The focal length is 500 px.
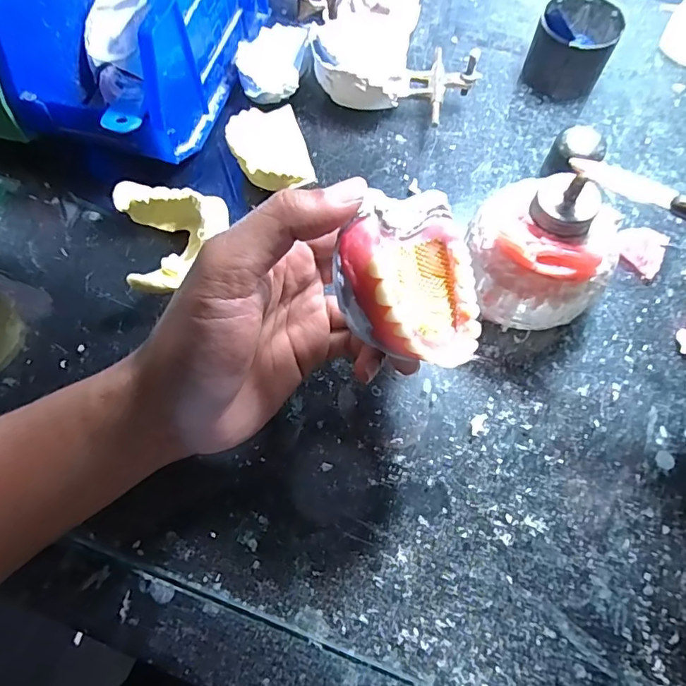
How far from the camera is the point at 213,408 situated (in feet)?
0.621

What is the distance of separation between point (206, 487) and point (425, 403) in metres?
0.118

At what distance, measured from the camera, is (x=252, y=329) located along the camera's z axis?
7.13 inches

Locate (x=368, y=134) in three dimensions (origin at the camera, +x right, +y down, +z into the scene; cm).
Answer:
(1.7, -13.9, 33.2)

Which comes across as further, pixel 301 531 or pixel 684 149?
pixel 684 149

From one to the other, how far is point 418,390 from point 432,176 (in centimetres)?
14.3

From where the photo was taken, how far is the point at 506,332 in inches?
10.80

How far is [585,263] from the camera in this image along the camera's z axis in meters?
0.225

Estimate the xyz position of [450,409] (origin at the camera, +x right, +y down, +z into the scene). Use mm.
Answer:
(56, 35, 259)

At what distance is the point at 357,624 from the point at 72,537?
0.138 metres

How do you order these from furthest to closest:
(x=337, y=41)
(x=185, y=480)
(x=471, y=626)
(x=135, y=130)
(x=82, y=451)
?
(x=337, y=41), (x=135, y=130), (x=185, y=480), (x=471, y=626), (x=82, y=451)

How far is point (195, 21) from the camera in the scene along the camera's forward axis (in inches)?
11.34

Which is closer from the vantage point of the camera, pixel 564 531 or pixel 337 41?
pixel 564 531

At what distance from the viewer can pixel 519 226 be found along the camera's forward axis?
23.3 cm

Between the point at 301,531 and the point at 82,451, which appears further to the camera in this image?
the point at 301,531

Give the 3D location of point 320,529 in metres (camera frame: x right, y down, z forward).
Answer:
(-0.011, 0.088, 0.236)

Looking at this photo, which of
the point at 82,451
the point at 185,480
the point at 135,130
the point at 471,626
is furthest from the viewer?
the point at 135,130

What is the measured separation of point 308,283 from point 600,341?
0.544 feet

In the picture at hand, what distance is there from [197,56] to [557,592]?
0.347m

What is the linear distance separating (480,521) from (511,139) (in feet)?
0.798

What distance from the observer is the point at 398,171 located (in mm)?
320

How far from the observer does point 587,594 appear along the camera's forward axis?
226 mm

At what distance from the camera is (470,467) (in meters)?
0.247
